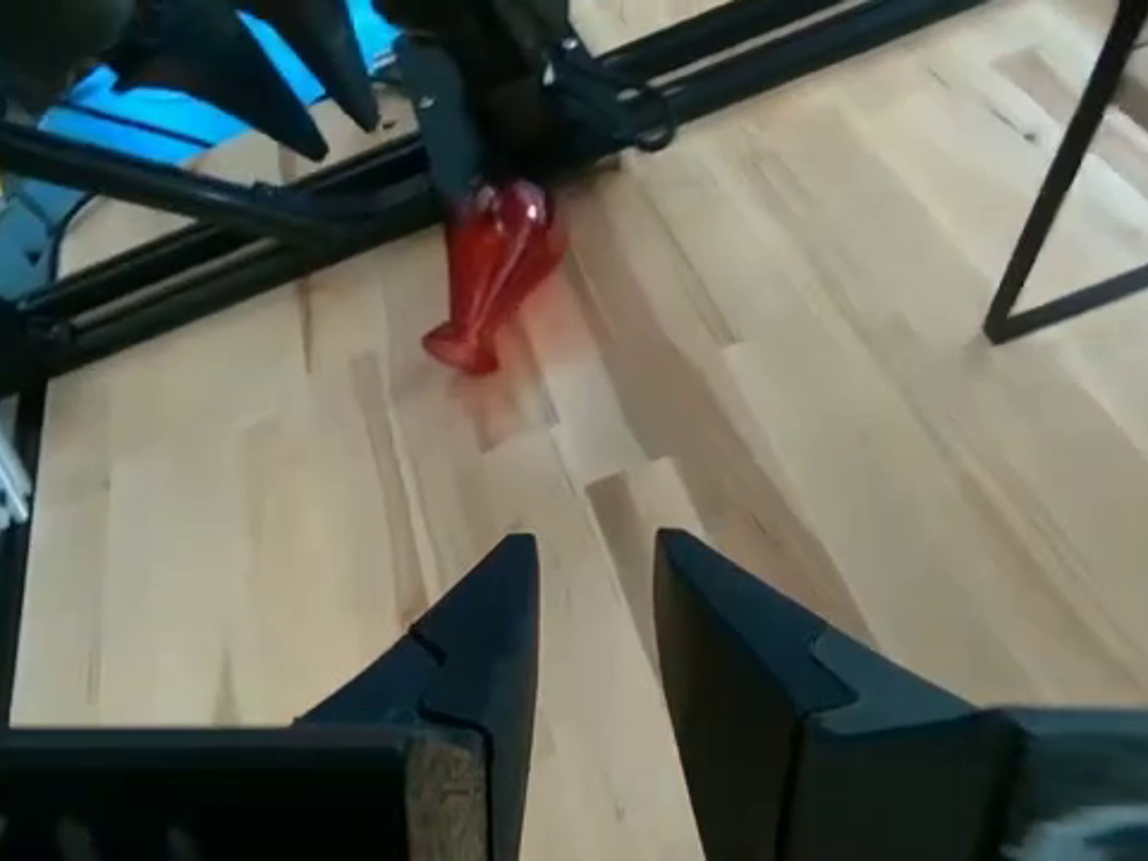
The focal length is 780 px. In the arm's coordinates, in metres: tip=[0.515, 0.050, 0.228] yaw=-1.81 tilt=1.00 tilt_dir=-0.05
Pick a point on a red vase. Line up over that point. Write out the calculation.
Red vase: at (503, 235)
Spot straight below the gripper: (723, 816)
Error right in the picture: about -0.076 m
Error up in the picture: about 0.286 m
Picture right, in the arm's axes = (cos(yaw), sin(yaw)) = (cos(-1.81), sin(-1.81)) = (-0.237, -0.972)
Picture up, in the arm's axes = (-sin(yaw), cos(yaw)) = (0.972, -0.237)
Move = error right * picture right + error up * picture up = -0.076 * (-0.237, -0.972) + 0.286 * (0.972, -0.237) = (0.296, 0.006) m
Target = tip + move = (0.515, 0.050) + (0.296, 0.006) = (0.811, 0.056) m
Distance to move = sqrt(0.296^2 + 0.006^2) = 0.296 m
Lined up before moving (within 0.02 m)? 0.296 >= 0.02, so no
